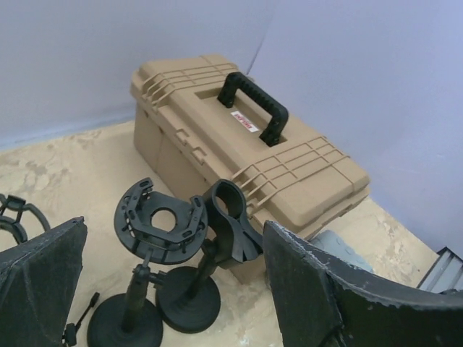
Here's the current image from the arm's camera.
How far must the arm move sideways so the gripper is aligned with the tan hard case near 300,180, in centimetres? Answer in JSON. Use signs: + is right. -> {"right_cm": 16.9}
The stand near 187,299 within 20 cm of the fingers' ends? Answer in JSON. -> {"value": false}
